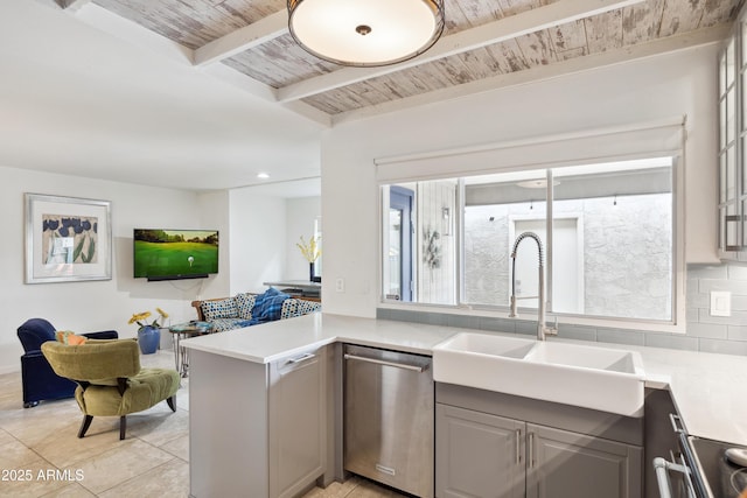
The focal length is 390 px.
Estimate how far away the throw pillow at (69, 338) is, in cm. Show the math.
Edge pixels: (56, 339), (87, 339)
Physical span: about 22.9 cm
Span in the image = 87 - 56 = 31 px
Depth = focal length * physical span / span in the image = 390 * 22.9 / 31 = 288.1 cm
